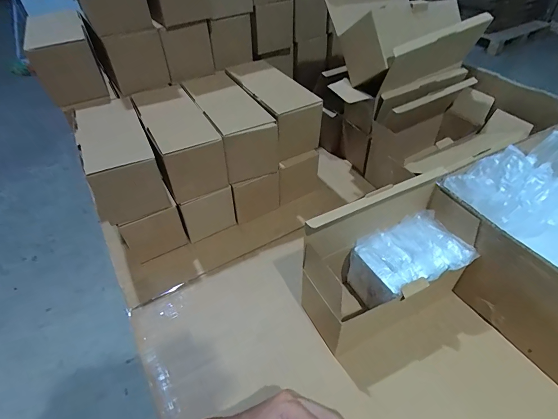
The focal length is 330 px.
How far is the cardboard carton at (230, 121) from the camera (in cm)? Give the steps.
Opposite edges: (214, 74), (264, 175)
Actual span ≈ 21.2 cm
Span in the image = √((264 - 214)² + (175 - 74)²) = 113 px
Distance from the camera = focal length · actual span / span in the image = 330 · 21.2 / 113 = 61.9 cm
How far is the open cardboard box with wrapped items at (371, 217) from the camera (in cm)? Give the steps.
Opposite edges: (305, 313), (479, 219)
Actual span ≈ 26.6 cm
Span in the image = √((479 - 305)² + (313 - 219)²) = 198 px
Distance from the camera = focal length · actual span / span in the image = 330 · 26.6 / 198 = 44.3 cm
